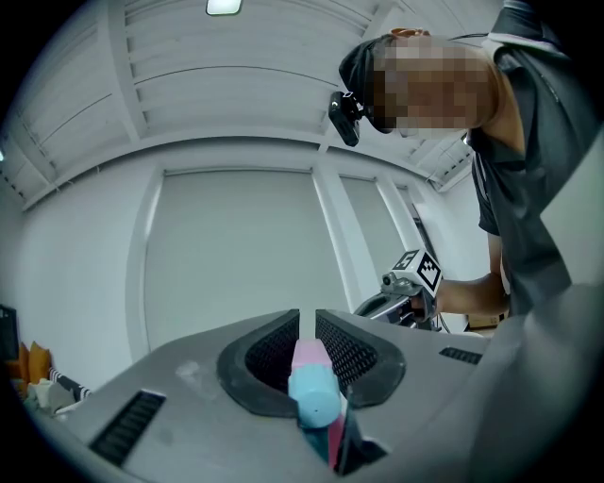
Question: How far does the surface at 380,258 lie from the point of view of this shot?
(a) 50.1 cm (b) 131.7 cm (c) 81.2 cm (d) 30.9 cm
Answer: (b)

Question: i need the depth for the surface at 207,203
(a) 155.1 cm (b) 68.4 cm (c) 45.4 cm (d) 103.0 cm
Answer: (d)

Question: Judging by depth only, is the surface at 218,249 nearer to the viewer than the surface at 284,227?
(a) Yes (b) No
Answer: (a)

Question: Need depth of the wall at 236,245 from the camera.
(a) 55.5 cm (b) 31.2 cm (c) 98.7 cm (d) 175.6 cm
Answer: (c)

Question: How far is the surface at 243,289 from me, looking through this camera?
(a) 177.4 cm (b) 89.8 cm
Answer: (b)

